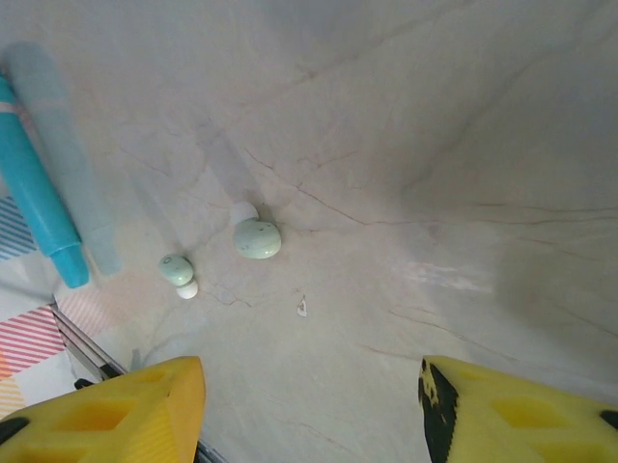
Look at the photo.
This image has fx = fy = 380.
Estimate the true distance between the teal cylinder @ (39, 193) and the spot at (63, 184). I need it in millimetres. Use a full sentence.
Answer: The straight-line distance between the teal cylinder @ (39, 193) and the spot at (63, 184) is 22 millimeters.
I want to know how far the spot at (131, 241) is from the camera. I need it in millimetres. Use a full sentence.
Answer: The spot at (131, 241) is at a depth of 271 millimeters.
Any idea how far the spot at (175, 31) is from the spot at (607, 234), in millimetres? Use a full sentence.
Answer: In the real scene, the spot at (175, 31) and the spot at (607, 234) are separated by 169 millimeters, point to point.
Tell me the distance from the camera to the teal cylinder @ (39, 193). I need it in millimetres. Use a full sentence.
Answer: In this image, the depth of the teal cylinder @ (39, 193) is roughly 338 millimeters.
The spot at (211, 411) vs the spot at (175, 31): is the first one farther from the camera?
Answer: Yep
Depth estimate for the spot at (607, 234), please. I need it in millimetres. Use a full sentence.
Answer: The z-distance from the camera to the spot at (607, 234) is 82 millimeters.
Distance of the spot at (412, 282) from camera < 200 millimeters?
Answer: Yep
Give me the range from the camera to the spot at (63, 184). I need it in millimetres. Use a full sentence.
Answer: Along the camera's viewing axis, the spot at (63, 184) is 340 millimeters out.
